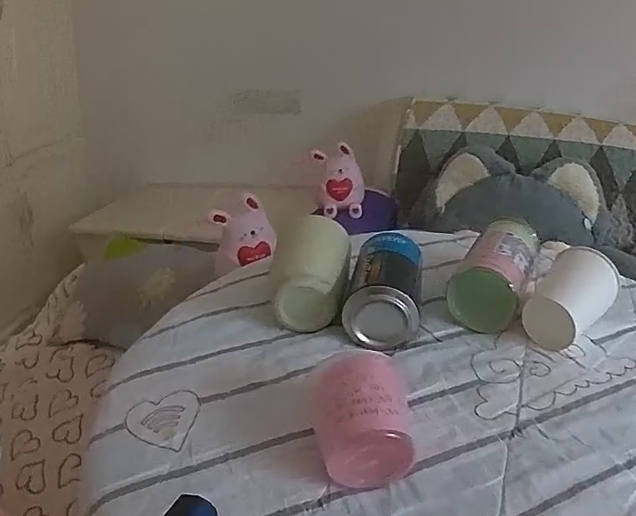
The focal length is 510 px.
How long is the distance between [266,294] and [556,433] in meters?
0.323

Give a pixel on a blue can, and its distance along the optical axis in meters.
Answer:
[384, 291], 0.413 meters

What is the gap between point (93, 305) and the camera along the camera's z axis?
1.329m

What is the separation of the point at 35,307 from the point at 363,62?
1.583 meters

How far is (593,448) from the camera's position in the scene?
0.293 metres

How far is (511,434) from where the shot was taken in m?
0.320

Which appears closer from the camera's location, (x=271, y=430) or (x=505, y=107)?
(x=271, y=430)

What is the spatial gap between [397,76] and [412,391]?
47.35 inches

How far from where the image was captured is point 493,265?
0.423 meters

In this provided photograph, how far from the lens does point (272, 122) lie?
1.642 meters

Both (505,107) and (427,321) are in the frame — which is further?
(505,107)

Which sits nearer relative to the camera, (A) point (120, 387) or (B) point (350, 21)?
(A) point (120, 387)

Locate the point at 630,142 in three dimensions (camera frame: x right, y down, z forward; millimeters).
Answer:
(720, -312, 1044)

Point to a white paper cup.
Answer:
[569, 295]

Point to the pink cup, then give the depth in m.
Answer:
(362,424), 0.283 m

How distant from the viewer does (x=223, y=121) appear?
5.659 ft

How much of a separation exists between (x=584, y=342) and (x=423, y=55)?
44.50 inches

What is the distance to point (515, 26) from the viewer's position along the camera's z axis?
1.188 m

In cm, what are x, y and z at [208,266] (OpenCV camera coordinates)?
(-27.3, 1.5, 126.6)

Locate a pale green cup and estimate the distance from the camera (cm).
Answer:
(312, 275), 44.9 cm

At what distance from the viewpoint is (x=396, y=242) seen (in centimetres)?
48.4

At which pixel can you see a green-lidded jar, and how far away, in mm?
[492, 279], 420 mm
